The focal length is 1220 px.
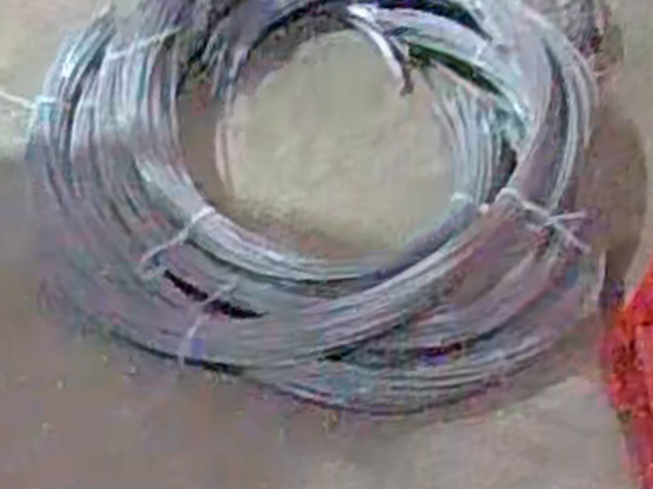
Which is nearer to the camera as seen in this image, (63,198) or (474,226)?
(474,226)

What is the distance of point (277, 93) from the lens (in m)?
1.415

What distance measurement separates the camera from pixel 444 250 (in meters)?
1.172

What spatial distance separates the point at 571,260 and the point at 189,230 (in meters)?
0.379

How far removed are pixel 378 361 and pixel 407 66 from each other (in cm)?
39.9

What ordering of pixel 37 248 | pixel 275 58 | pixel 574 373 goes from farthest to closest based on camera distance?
pixel 275 58, pixel 37 248, pixel 574 373

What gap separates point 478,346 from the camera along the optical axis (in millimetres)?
1182

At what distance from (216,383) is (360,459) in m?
0.165

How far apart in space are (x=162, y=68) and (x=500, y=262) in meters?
0.433

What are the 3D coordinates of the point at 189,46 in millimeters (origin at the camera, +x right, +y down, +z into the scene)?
(-153, -221, 1357)

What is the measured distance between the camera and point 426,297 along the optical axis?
3.871ft

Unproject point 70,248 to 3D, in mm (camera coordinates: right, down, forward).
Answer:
(-274, 4, 1287)

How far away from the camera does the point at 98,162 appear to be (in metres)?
1.318

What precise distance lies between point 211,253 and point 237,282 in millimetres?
39

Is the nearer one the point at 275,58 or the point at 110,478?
the point at 110,478

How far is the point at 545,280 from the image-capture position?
1.178 metres

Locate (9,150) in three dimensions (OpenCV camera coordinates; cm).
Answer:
(-35.1, -10.4, 133.0)

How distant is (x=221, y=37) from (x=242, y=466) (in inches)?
19.10

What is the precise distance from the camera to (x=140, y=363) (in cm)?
124.1

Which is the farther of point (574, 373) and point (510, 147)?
point (510, 147)

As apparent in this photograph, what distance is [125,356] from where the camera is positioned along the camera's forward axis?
4.087 feet

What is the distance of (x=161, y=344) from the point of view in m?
1.239

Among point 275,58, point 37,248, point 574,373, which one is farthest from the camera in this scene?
point 275,58
